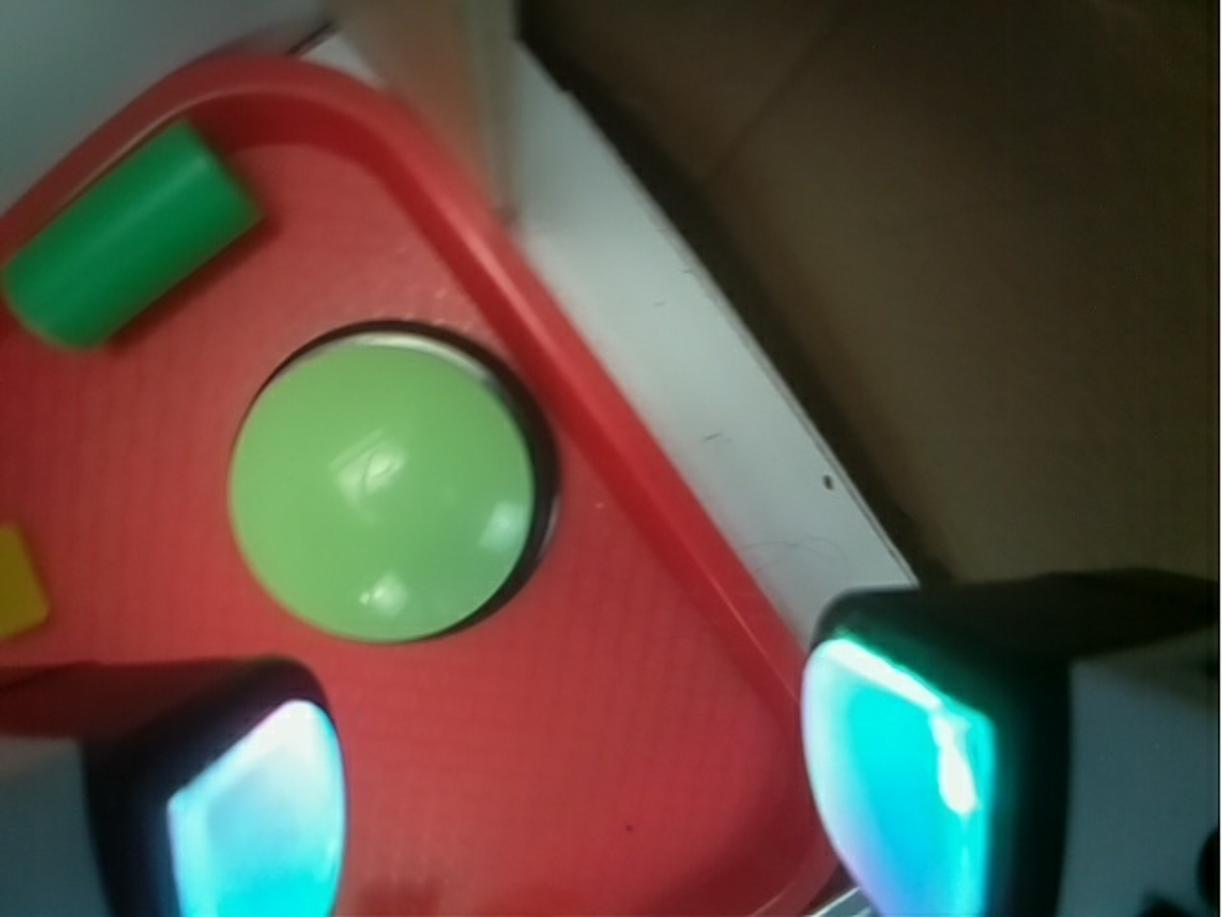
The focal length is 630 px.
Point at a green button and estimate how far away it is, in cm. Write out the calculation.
Pixel: (384, 505)
Opposite edges: (230, 488), (535, 488)
Size in the image = 535 - 230 = 305 px
Actual size: about 6.8 cm
Depth = focal length * actual size / size in the image = 630 * 6.8 / 305 = 14.0 cm
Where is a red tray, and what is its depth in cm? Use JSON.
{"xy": [583, 753], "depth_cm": 18.8}
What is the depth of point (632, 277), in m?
0.18
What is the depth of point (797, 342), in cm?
18.3
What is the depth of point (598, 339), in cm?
17.8
